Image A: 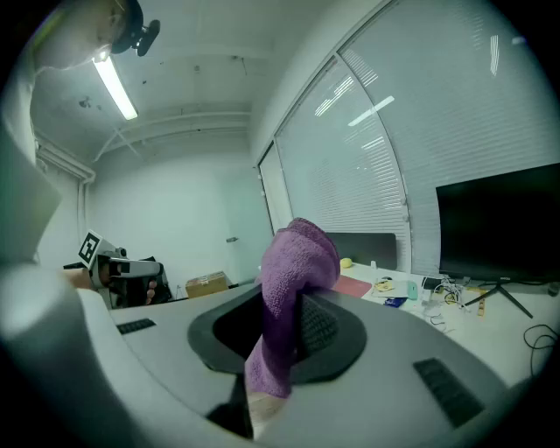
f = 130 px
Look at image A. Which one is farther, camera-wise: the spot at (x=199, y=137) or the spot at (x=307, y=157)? The spot at (x=199, y=137), it's more distant.
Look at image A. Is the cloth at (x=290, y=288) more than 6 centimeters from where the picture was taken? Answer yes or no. Yes
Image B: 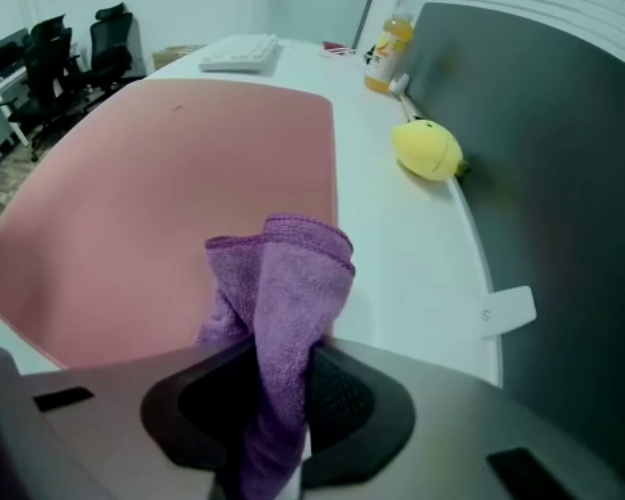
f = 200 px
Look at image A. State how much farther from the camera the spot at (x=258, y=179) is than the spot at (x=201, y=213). 39.0 centimeters more distance.
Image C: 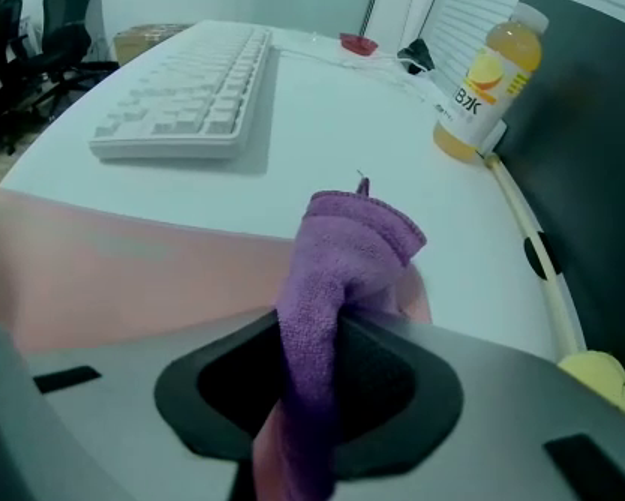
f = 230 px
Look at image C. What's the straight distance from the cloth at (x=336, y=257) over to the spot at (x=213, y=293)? Close to 7.5 centimeters.
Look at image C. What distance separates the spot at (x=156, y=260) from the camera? Roughly 12.6 centimeters.
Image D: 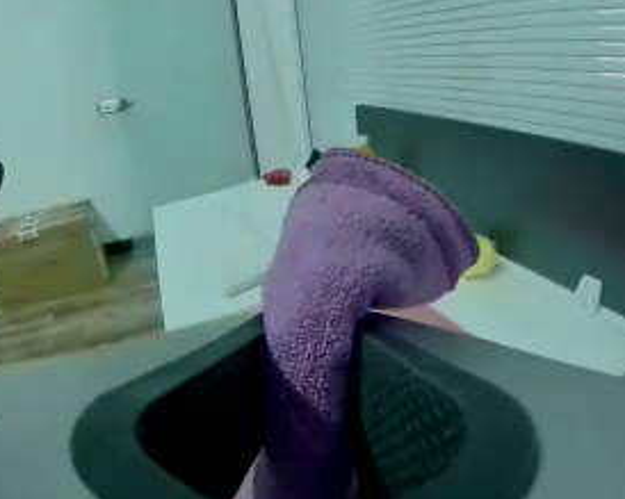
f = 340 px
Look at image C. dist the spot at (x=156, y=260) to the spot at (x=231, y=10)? Just about 193.4 centimeters.
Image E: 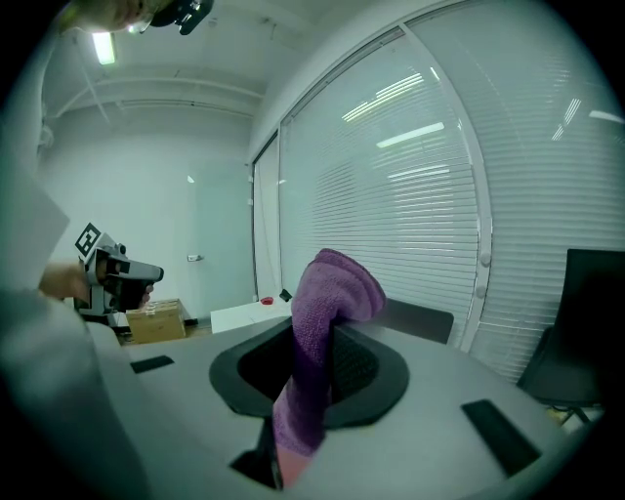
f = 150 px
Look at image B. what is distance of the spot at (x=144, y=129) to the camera Close to 17.6 centimeters.
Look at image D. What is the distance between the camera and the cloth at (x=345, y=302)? Close to 10.0 centimeters.
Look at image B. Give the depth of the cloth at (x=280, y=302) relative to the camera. Roughly 9.5 centimeters from the viewpoint.
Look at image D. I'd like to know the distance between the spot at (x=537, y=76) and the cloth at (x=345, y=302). roughly 54.4 centimeters
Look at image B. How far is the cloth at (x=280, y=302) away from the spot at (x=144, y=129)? roughly 27.4 centimeters
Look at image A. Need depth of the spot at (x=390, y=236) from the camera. Around 63.0 centimeters.
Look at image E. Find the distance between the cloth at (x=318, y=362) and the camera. Depth: 8.8 centimeters.
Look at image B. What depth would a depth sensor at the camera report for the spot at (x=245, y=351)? Estimated at 8.1 centimeters.
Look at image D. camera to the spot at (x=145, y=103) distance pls Its depth is about 184.8 centimeters.
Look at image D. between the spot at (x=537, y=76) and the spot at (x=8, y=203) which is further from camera The spot at (x=8, y=203) is further away.
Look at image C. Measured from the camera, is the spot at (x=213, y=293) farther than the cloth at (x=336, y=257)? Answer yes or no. Yes
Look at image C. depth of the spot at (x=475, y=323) Around 15.2 centimeters.
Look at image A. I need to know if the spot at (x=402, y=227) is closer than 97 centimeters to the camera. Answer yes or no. Yes
